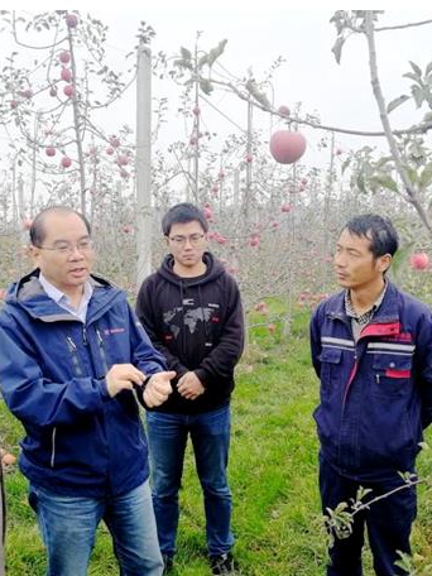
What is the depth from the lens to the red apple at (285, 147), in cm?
155.6
